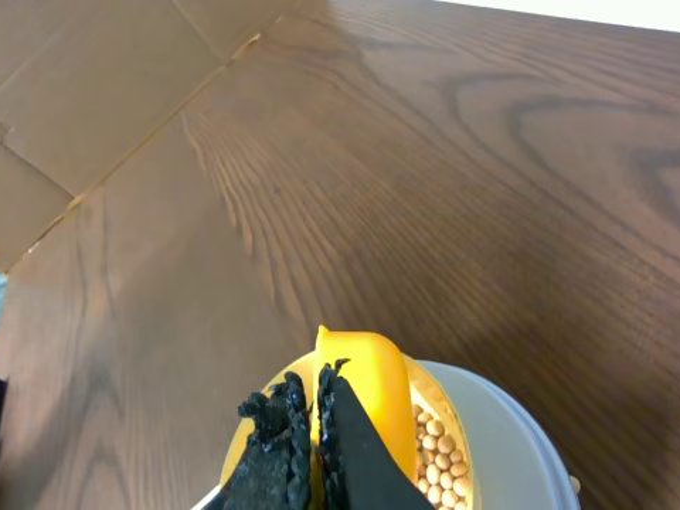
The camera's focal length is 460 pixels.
Depth comparison between point <673, 200> and point <512, 208>: which is farther? Answer: Point <512, 208>
Measure the straight-line distance from point <166, 306> to point <53, 26>. No need to be exact. Answer: 54 cm
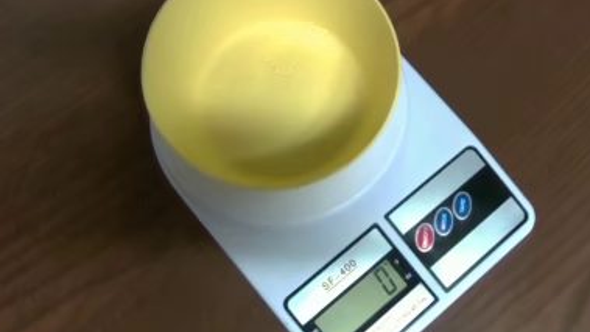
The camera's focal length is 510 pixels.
Depth comparison between point <586, 36> and the white scale at pixel <411, 256>: which is farther? Answer: Point <586, 36>
Measure the straight-line distance from point <517, 225> to the pale yellow bowl at pixel <273, 70>. No need to be exact. Answer: 16 cm
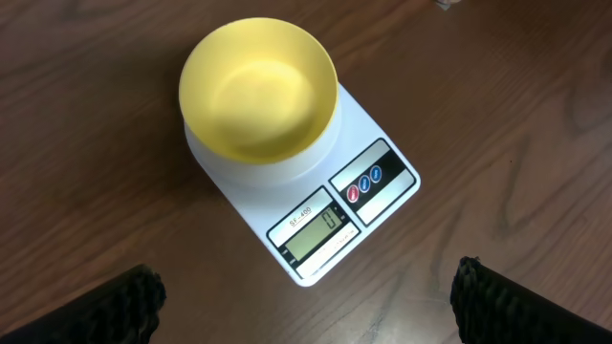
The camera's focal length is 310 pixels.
Measure the straight-line distance from the white scale at pixel <372, 182> to the pale yellow bowl at pixel <258, 91>. No need to be exact. Answer: 13 cm
